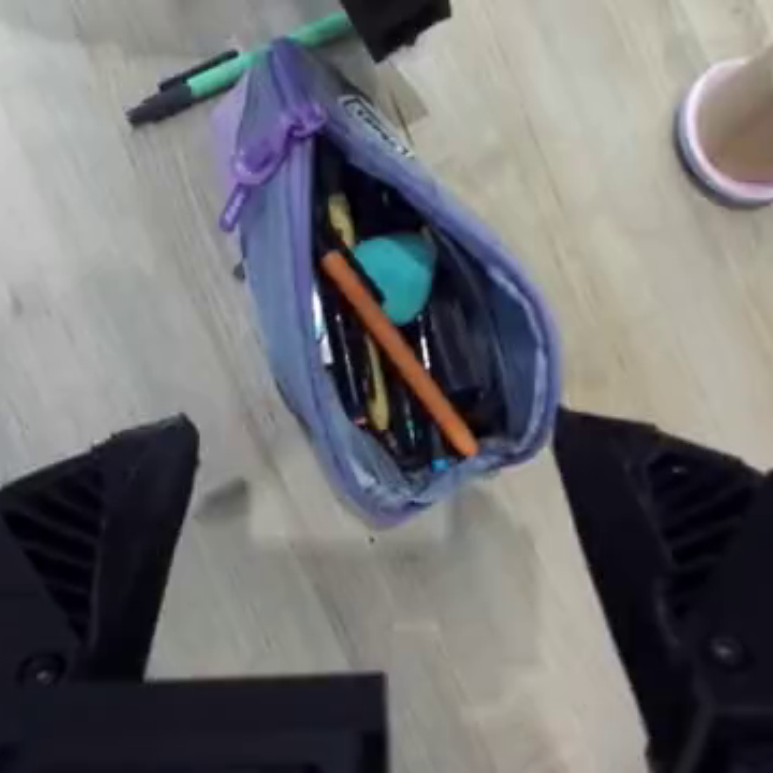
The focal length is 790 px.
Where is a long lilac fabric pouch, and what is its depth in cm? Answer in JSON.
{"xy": [293, 108], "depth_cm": 29.5}
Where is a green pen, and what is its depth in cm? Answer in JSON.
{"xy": [213, 82], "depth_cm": 38.6}
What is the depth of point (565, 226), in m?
0.420
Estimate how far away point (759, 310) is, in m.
0.435
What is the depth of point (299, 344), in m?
0.302
